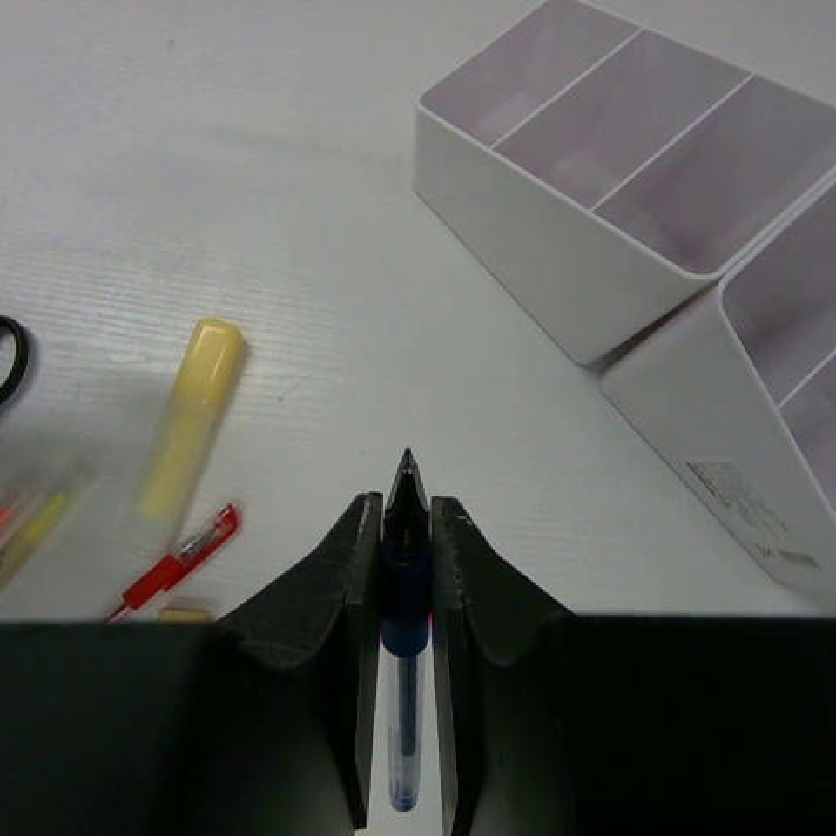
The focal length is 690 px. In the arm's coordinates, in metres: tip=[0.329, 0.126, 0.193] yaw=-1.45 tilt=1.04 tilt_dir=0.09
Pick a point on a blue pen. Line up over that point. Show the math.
Blue pen: at (404, 547)
Going straight down, the gripper lands at: (405, 511)
Error right in the picture ~ -0.001 m
Error up in the picture ~ -0.008 m
Picture right, in the arm's axes = (cos(yaw), sin(yaw)) = (cos(-1.45), sin(-1.45)) = (0.121, -0.993)
Picture up, in the arm's axes = (-sin(yaw), cos(yaw)) = (0.993, 0.121)
Move = error right * picture right + error up * picture up = -0.001 * (0.121, -0.993) + (-0.008) * (0.993, 0.121) = (-0.008, 0.000) m
Goal = tip + move = (0.329, 0.126) + (-0.008, 0.000) = (0.321, 0.126) m
Length of the move = sqrt((-0.008)**2 + 0.000**2) = 0.008 m
Already lined up (within 0.02 m)? 0.008 < 0.02, so yes
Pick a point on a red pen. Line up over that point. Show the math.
Red pen: at (176, 565)
Going straight down, the gripper lands at: (405, 511)
Error right in the picture ~ -0.100 m
Error up in the picture ~ -0.017 m
Picture right, in the arm's axes = (cos(yaw), sin(yaw)) = (cos(-1.45), sin(-1.45)) = (0.121, -0.993)
Picture up, in the arm's axes = (-sin(yaw), cos(yaw)) = (0.993, 0.121)
Move = error right * picture right + error up * picture up = -0.100 * (0.121, -0.993) + (-0.017) * (0.993, 0.121) = (-0.029, 0.097) m
Goal = tip + move = (0.329, 0.126) + (-0.029, 0.097) = (0.300, 0.223) m
Length of the move = sqrt((-0.029)**2 + 0.097**2) = 0.101 m
Already lined up (within 0.02 m)? 0.101 >= 0.02, so no
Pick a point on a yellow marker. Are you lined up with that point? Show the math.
Yellow marker: at (215, 347)
Going straight down, the gripper lands at: (405, 511)
Error right in the picture ~ -0.085 m
Error up in the picture ~ 0.087 m
Picture right, in the arm's axes = (cos(yaw), sin(yaw)) = (cos(-1.45), sin(-1.45)) = (0.121, -0.993)
Picture up, in the arm's axes = (-sin(yaw), cos(yaw)) = (0.993, 0.121)
Move = error right * picture right + error up * picture up = -0.085 * (0.121, -0.993) + 0.087 * (0.993, 0.121) = (0.076, 0.095) m
Goal = tip + move = (0.329, 0.126) + (0.076, 0.095) = (0.405, 0.221) m
Length of the move = sqrt(0.076**2 + 0.095**2) = 0.122 m
Lined up (within 0.02 m)? 0.122 >= 0.02, so no
